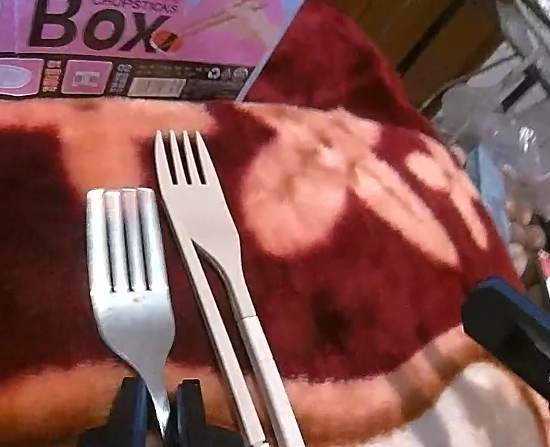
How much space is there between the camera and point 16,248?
0.116 meters

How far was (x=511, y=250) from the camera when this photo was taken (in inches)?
18.13

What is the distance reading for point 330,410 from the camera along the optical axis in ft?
0.475

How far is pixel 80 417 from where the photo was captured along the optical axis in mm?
101

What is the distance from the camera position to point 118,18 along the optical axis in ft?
0.475

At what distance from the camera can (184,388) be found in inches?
4.21

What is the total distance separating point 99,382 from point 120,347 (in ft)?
0.039

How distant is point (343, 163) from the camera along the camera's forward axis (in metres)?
0.231

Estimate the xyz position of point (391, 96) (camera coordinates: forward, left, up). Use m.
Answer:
(0.328, -0.094, 0.098)

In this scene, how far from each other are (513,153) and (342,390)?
475 mm

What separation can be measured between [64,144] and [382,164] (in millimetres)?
174

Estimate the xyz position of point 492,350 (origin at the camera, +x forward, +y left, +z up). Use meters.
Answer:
(0.129, -0.073, -0.037)

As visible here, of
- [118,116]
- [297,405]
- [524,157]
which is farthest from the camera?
[524,157]

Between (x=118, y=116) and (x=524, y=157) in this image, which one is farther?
(x=524, y=157)

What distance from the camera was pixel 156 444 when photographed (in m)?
0.108

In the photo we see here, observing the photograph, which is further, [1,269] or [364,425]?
[364,425]

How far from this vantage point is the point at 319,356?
0.155 meters

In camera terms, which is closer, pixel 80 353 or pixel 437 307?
pixel 80 353

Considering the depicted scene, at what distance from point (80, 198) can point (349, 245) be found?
0.116m

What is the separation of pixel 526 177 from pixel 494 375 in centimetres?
38.5

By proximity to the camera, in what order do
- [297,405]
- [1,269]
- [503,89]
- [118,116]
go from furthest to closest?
[503,89]
[118,116]
[297,405]
[1,269]

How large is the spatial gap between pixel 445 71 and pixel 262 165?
680 mm

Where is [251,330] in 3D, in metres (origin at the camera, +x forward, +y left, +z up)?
(0.138, 0.007, -0.034)
